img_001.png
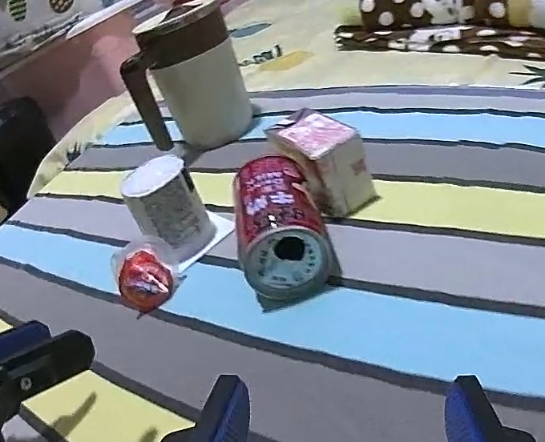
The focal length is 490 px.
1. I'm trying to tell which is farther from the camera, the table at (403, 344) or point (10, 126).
Point (10, 126)
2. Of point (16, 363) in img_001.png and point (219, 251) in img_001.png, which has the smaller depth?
Point (16, 363) in img_001.png
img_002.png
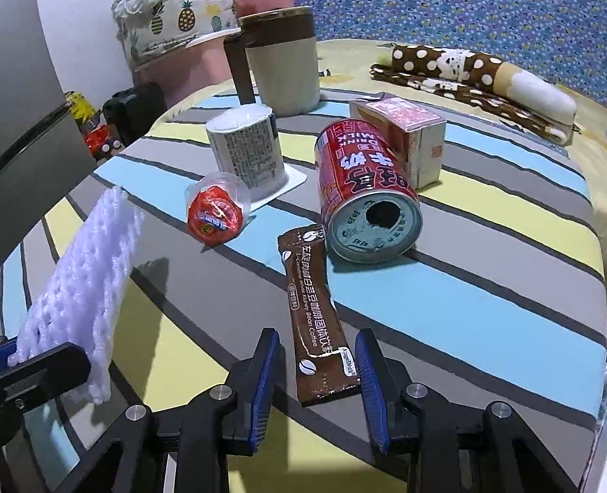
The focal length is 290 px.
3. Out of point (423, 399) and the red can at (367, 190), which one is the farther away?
The red can at (367, 190)
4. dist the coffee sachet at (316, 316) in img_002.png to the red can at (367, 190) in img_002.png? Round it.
0.06 metres
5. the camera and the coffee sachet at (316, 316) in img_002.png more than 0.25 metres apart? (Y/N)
N
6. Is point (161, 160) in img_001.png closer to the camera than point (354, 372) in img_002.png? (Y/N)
N
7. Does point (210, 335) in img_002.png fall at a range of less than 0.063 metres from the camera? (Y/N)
N
